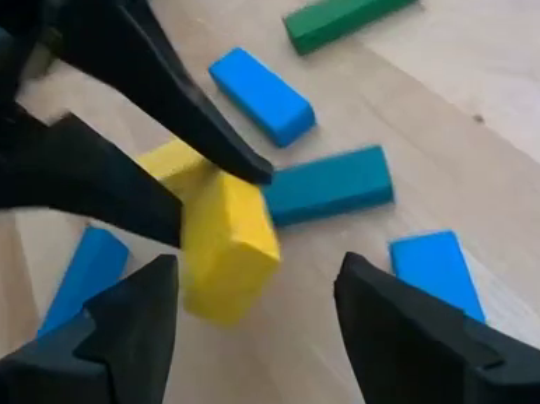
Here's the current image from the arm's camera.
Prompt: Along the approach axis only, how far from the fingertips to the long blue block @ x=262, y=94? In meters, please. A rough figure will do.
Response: ~0.16 m

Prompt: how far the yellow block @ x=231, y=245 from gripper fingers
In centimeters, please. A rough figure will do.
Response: ~1 cm

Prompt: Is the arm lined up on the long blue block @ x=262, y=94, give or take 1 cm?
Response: no

